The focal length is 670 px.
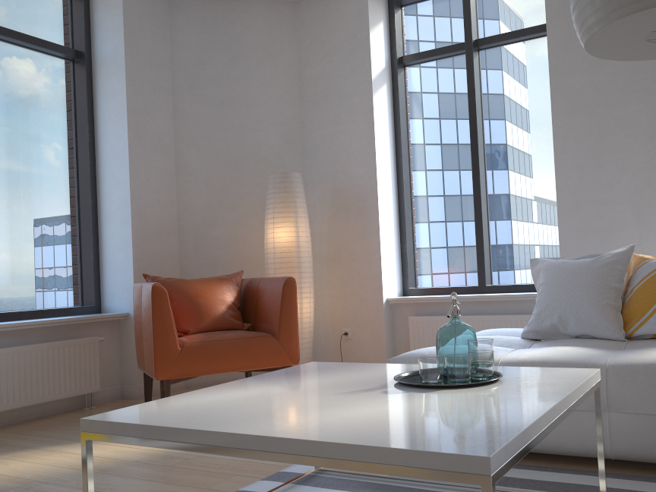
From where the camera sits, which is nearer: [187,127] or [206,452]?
[206,452]

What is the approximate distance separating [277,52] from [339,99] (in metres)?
0.66

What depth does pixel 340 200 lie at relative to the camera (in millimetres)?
5194

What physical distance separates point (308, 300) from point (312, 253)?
0.59 m

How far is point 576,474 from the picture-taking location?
2.42m

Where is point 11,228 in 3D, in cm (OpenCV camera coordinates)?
(-208, -12, 449)

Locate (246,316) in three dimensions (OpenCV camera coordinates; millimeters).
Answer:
(-542, 468, 4490)

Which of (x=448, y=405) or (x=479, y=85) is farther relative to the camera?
(x=479, y=85)

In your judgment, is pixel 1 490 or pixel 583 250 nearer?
pixel 1 490

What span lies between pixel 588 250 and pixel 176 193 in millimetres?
2974

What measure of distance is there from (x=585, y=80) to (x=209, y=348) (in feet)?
9.39

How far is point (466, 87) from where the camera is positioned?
5155mm

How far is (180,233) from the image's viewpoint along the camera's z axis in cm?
513

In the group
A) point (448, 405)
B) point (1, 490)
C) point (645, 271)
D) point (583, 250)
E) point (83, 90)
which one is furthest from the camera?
point (83, 90)

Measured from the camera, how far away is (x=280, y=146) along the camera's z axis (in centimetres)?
534

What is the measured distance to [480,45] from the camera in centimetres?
504

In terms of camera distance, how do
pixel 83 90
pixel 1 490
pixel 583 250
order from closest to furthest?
pixel 1 490, pixel 583 250, pixel 83 90

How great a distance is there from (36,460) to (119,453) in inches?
14.5

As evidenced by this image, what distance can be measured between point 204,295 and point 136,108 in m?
1.56

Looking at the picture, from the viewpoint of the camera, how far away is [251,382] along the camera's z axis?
221 cm

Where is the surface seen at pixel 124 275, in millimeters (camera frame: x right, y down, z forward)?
(-1425, 211, 4775)

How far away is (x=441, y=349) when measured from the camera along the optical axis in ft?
6.83

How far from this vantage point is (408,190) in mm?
5365
